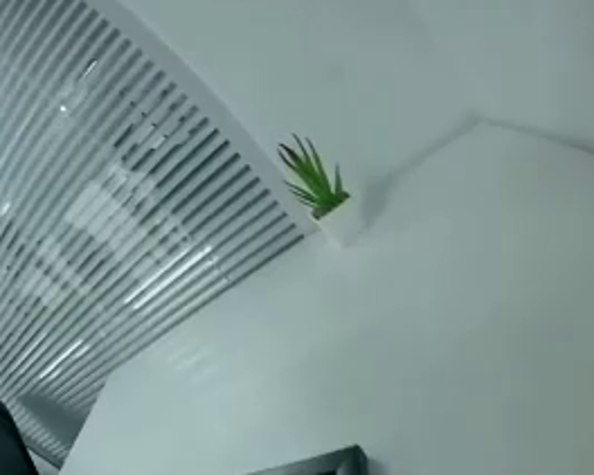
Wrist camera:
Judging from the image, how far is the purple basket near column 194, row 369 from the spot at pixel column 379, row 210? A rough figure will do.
Purple basket not visible
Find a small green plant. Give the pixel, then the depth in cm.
column 313, row 181, 47cm
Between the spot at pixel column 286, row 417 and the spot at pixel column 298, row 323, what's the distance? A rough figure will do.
13cm
